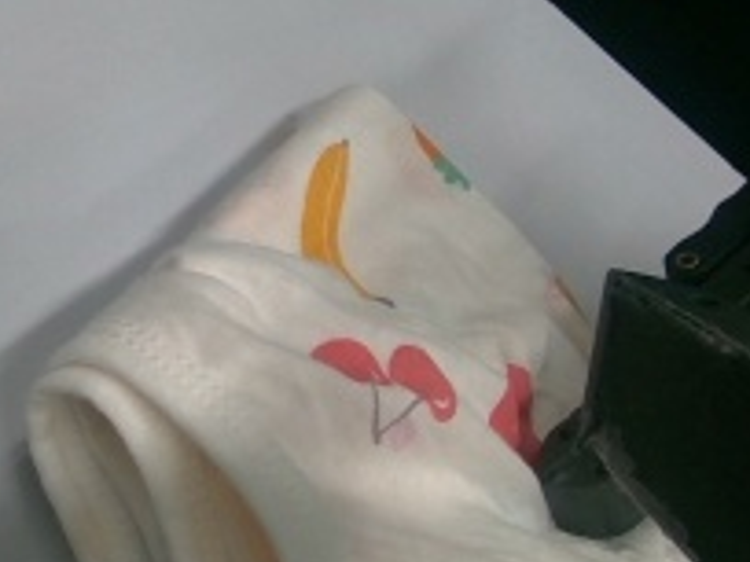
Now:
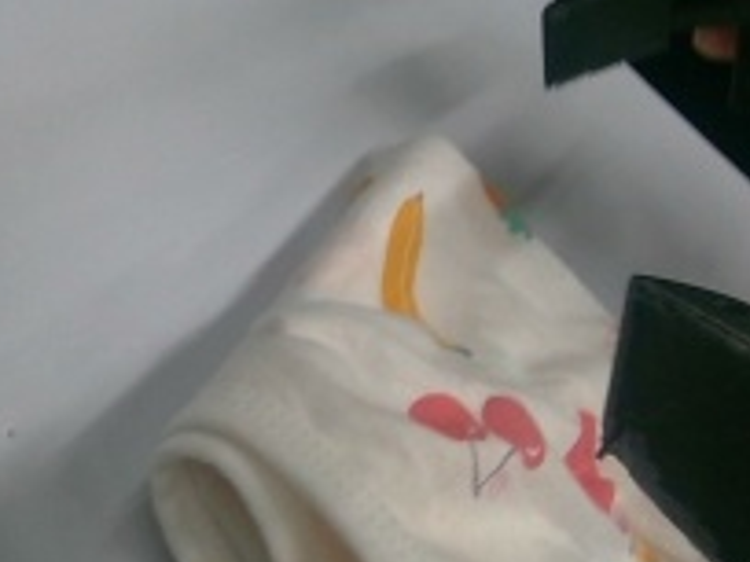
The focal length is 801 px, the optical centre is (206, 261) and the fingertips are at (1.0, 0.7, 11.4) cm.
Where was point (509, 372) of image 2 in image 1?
[433, 324]
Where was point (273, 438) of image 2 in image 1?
[156, 372]
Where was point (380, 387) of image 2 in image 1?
[281, 327]
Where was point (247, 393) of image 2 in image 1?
[132, 326]
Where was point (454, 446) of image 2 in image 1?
[354, 389]
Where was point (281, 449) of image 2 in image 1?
[163, 384]
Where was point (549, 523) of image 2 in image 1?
[460, 473]
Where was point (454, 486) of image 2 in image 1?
[352, 429]
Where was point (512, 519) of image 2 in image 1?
[418, 467]
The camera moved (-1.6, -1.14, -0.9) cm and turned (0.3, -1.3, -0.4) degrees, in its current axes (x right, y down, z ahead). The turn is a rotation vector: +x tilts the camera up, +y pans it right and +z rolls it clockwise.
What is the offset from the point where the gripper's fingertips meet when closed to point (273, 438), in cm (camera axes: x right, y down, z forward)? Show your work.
Same point in image 1: (156, 372)
Lens distortion: small
Corrected for the turn = (156, 372) rotated by (-0.3, 1.3, 0.4) degrees = (173, 376)
Shift in x = 173 - 273 = -100 px
Pixels from centre = 173 - 206 = -33 px
Depth = (focal length × move right - pixels from centre × move ahead) / shift = (801 × (-1.6) - (-33) × (-0.9)) / (-100) = (-1281.6 - 29.7) / (-100) = -1311.3 / (-100) = 13.1 cm
Right of the camera = (x - centre x) × depth / focal length = (273 - 206) × 13.1 / 801 = 1.1 cm
Down from the camera = (y - centre y) × depth / focal length = (438 - 261) × 13.1 / 801 = 2.9 cm
From the fingertips = (right, down, depth) - fingertips = (1.1, 2.9, 13.1) - (1.0, 0.7, 11.4) = (0.1, 2.2, 1.7) cm
Between the fingers? no
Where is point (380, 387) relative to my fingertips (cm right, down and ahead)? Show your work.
Same point in image 1: (281, 327)
Lens distortion: small
Corrected for the turn = (281, 327) rotated by (-0.3, 1.3, 0.4) degrees = (299, 332)
Shift in x = 299 - 380 = -81 px
Pixels from centre = 299 - 206 = 93 px
Depth = (focal length × move right - pixels from centre × move ahead) / shift = (801 × (-1.6) - 93 × (-0.9)) / (-81) = (-1281.6 - (-83.7)) / (-81) = -1197.9 / (-81) = 14.8 cm
Right of the camera = (x - centre x) × depth / focal length = (380 - 206) × 14.8 / 801 = 3.2 cm
Down from the camera = (y - centre y) × depth / focal length = (387 - 261) × 14.8 / 801 = 2.3 cm
From the fingertips = (right, down, depth) - fingertips = (3.2, 2.3, 14.8) - (1.0, 0.7, 11.4) = (2.2, 1.6, 3.4) cm
Between the fingers? no
